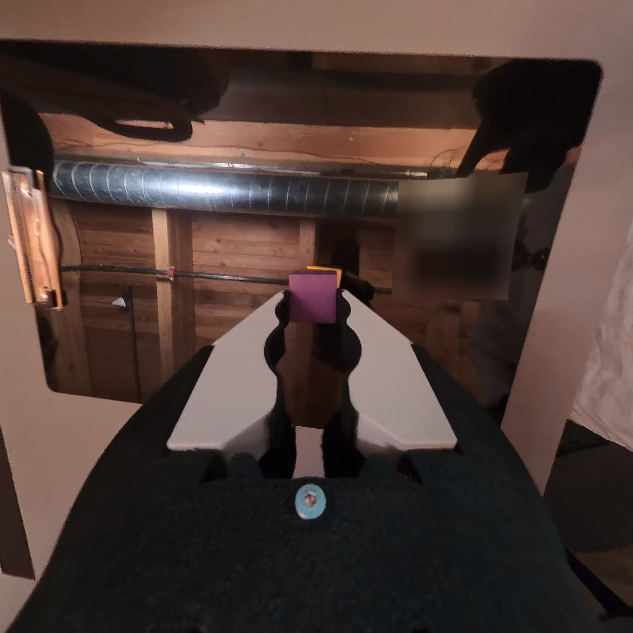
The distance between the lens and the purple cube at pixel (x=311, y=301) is 14 cm.
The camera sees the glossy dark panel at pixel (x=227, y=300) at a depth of 23 cm.
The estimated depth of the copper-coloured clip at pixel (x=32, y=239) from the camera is 23 cm.
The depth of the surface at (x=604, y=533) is 81 cm.
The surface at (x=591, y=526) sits 81 cm from the camera.
